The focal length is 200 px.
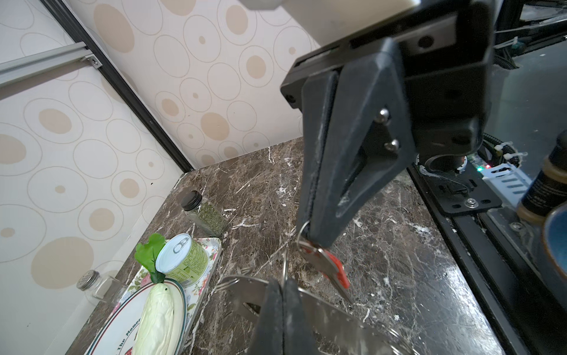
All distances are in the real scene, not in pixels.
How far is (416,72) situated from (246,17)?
0.553m

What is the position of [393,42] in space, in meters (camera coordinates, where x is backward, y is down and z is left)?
(-0.088, -0.056, -0.050)

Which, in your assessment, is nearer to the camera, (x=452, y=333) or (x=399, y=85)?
(x=399, y=85)

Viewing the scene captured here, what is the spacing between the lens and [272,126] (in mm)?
689

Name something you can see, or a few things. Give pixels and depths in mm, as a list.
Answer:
- red-tagged key (334,270): 99 mm

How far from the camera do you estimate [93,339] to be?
1.282 feet

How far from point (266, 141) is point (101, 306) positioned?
1.971 ft

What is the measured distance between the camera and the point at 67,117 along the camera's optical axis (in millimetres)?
509

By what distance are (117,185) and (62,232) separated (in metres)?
0.160

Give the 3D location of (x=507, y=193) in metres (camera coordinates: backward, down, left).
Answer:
(-0.283, 0.021, -0.324)

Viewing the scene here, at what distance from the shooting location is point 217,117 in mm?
691

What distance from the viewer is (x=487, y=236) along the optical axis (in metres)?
0.267

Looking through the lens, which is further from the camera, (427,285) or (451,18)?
(427,285)

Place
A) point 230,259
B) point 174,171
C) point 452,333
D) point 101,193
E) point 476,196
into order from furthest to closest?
point 174,171 > point 101,193 > point 230,259 > point 476,196 > point 452,333

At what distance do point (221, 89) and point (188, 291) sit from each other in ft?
1.727

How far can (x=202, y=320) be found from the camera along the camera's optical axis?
0.331 m

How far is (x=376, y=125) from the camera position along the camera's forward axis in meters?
0.099

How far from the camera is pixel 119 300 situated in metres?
0.416
